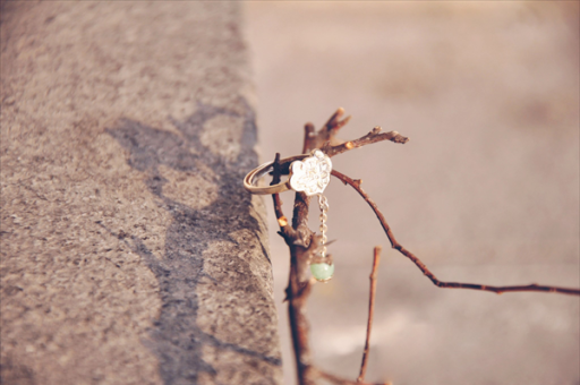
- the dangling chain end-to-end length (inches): 0.6
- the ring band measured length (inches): 0.7
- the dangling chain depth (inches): 5.0
